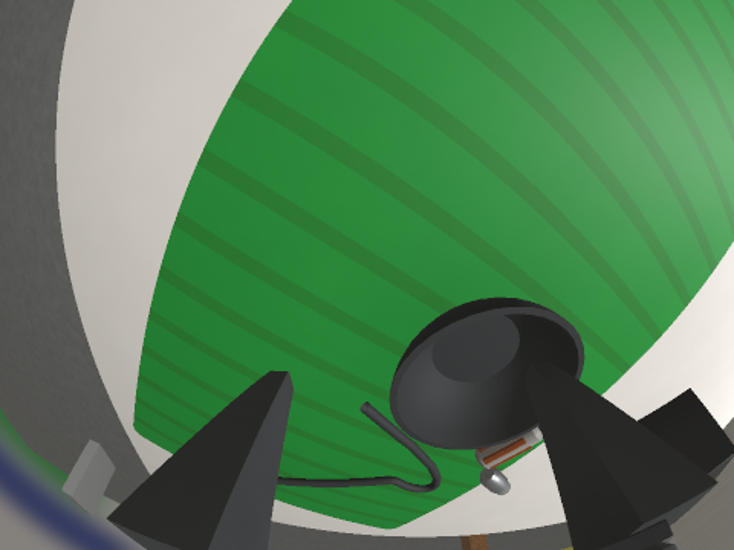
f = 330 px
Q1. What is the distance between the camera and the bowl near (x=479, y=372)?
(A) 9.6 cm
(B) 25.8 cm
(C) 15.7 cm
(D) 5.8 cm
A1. C

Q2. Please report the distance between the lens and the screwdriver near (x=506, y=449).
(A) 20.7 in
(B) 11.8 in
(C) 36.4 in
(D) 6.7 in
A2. D

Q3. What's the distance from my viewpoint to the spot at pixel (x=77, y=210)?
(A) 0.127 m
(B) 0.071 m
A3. A

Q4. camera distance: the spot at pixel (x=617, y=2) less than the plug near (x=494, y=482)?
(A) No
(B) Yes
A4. B

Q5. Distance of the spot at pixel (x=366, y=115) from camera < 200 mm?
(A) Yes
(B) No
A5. A

